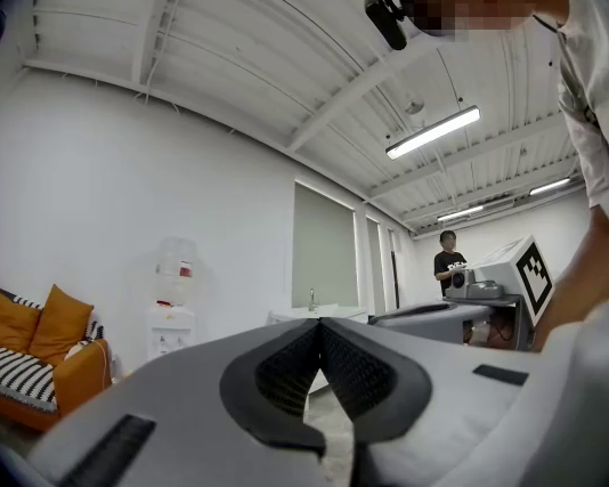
(1) Estimate how far from the lens the spot at pixel 325,186 is. Use cm. Reply in plain English.
Solution: Roughly 279 centimetres.
(2) Estimate how far from the lens the spot at pixel 348,357 is. Use cm. Reply in plain English.
Solution: Roughly 8 centimetres.
(3) Estimate how far from the lens the spot at pixel 420,248 is. Use cm. Reply in plain English.
Solution: Roughly 452 centimetres.
(4) Estimate how far from the lens the spot at pixel 258,354 is. Use cm. Reply in plain English.
Solution: Roughly 7 centimetres.
